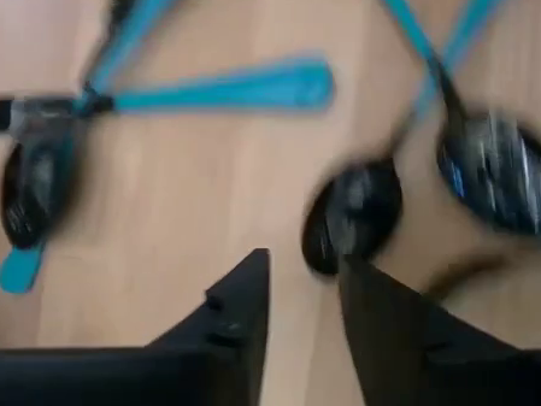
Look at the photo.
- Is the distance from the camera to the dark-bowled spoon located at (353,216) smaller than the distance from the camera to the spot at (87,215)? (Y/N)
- Y.
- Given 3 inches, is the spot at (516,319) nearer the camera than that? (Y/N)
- N.
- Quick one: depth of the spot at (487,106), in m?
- It's 0.142 meters away.
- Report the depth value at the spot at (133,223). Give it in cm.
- 18.4 centimeters, roughly.
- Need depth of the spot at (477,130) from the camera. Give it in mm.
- Around 128 millimeters.
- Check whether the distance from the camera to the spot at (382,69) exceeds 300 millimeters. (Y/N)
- N.
